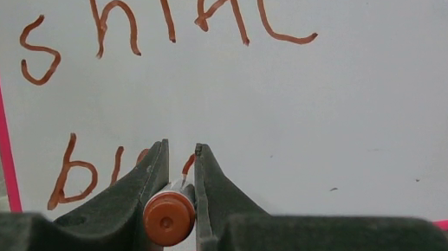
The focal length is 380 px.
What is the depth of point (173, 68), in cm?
20.7
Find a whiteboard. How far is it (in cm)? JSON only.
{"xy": [359, 80], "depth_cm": 21.2}
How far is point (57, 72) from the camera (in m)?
0.203
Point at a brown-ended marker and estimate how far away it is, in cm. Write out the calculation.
Pixel: (170, 206)
Edges: (168, 185), (170, 245)
Span in the image = sqrt((170 - 168)^2 + (245 - 185)^2) = 60 px
Real span ≈ 1.3 cm
Distance from the camera = focal length * real span / span in the image = 380 * 1.3 / 60 = 8.2 cm
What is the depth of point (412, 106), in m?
0.216
